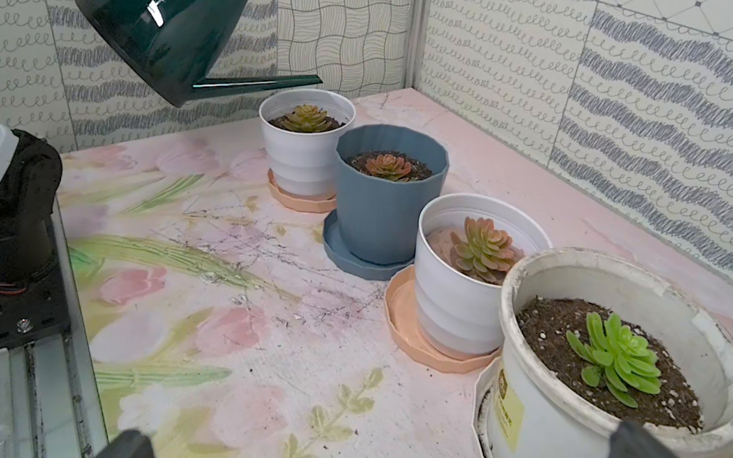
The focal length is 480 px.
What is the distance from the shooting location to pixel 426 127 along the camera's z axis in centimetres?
91.6

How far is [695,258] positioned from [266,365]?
24.56 inches

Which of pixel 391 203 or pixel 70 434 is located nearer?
pixel 70 434

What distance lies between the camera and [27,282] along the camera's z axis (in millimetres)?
507

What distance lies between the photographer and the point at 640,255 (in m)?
0.67

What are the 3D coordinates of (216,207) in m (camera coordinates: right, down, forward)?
(-0.205, -0.030, 0.659)

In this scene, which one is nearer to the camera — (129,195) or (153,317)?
(153,317)

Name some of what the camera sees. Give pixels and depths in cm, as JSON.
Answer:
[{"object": "dark green watering can", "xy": [164, 26], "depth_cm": 55.1}]

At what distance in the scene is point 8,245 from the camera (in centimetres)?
47.2

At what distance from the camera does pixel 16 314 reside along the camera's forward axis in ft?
1.57

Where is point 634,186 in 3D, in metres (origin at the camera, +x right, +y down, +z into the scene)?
(0.421, -0.065, 0.738)

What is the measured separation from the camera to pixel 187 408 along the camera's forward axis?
0.43m

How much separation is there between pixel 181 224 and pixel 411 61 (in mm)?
666

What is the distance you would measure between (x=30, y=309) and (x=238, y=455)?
0.26m

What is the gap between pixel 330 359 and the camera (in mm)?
487

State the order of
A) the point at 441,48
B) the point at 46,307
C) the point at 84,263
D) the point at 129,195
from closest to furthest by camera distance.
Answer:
the point at 46,307 → the point at 84,263 → the point at 129,195 → the point at 441,48

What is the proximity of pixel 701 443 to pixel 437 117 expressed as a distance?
2.475ft

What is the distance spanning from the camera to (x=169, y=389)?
447 millimetres
